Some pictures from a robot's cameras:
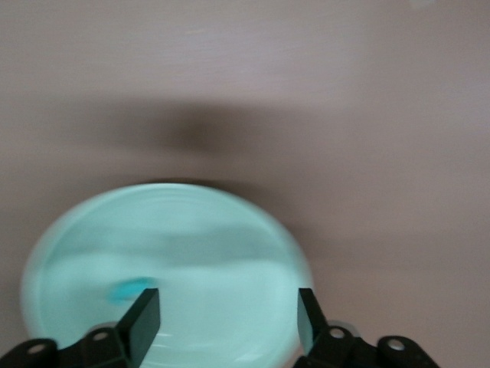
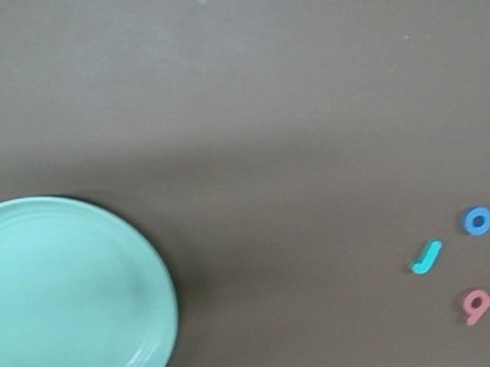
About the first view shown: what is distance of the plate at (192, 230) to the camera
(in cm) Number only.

22.1

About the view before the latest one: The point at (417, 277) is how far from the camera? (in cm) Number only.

26.2

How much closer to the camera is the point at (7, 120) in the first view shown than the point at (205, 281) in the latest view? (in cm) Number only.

26.1

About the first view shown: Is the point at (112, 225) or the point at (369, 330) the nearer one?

point at (112, 225)

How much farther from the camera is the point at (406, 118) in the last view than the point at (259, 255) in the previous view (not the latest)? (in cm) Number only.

22.3

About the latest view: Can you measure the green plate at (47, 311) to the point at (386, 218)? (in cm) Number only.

29.5

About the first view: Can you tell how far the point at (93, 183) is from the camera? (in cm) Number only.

20.9

